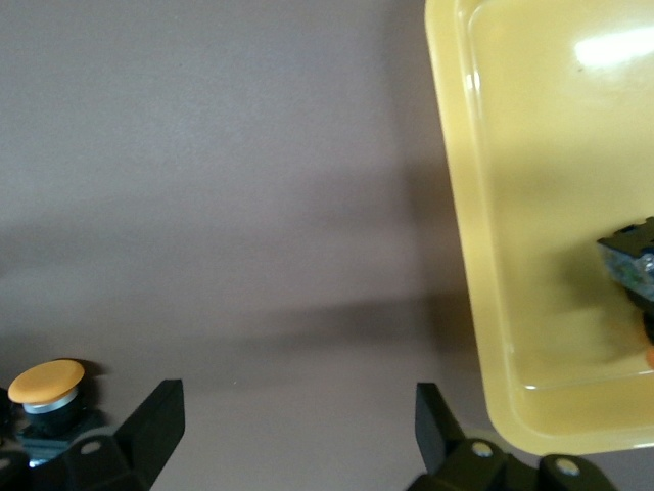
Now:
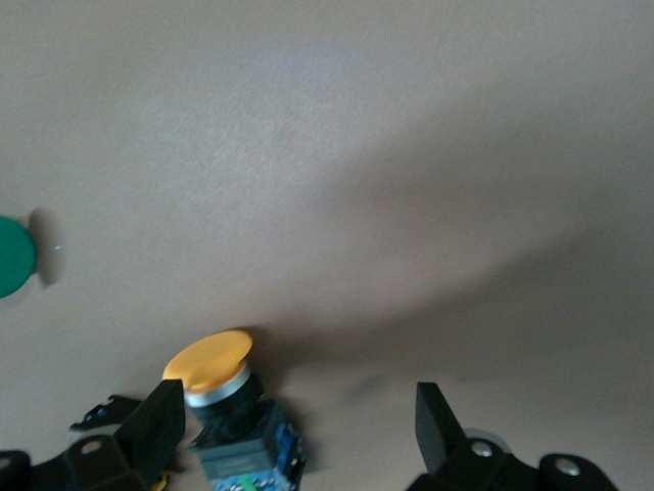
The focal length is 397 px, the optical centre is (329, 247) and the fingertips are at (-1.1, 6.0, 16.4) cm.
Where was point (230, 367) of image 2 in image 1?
[63, 389]
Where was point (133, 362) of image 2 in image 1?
out of view
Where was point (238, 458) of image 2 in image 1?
[50, 449]
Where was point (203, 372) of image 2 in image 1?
[43, 391]
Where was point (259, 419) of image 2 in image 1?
[74, 425]
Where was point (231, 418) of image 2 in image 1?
[52, 424]
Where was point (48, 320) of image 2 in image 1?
out of view
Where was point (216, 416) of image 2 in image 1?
[40, 421]
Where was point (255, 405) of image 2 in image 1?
[75, 417]
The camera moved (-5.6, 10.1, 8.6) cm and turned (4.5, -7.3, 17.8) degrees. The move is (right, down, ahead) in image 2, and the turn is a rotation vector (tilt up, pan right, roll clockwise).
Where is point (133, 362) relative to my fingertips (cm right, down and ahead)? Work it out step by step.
In image 1: out of view, so can't triangulate
Depth ≈ 20.0 cm
Right of the camera ≈ -10.0 cm
Down from the camera ≈ 5.9 cm
From the fingertips = (right, down, depth) - fingertips = (-10.0, 5.9, 20.0) - (-1.1, 6.0, 16.4) = (-8.9, -0.1, 3.6) cm
Is that point where the fingertips would close? no
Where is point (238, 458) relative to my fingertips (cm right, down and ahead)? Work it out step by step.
In image 1: (50, 449)
Lens distortion: small
With the camera's turn undone = (50, 449) rotated by (-4.5, 7.3, -17.8) degrees = (183, 542)
Shift in y = 542 - 458 = 84 px
Pixels from centre = 542 - 247 = 295 px
Depth = (focal length · move down - pixels from centre · move ahead) / shift = (397 · 10.1 - 295 · 8.6) / 84 = (4009.7 - 2537) / 84 = 1472.7 / 84 = 17.5 cm
Right of the camera = (x - centre x) · depth / focal length = (238 - 329) · 17.5 / 397 = -4.0 cm
Down from the camera = (y - centre y) · depth / focal length = (458 - 247) · 17.5 / 397 = 9.3 cm
From the fingertips = (right, down, depth) - fingertips = (-4.0, 9.3, 17.5) - (-1.1, 6.0, 16.4) = (-2.9, 3.3, 1.1) cm
Is that point where the fingertips would close? no
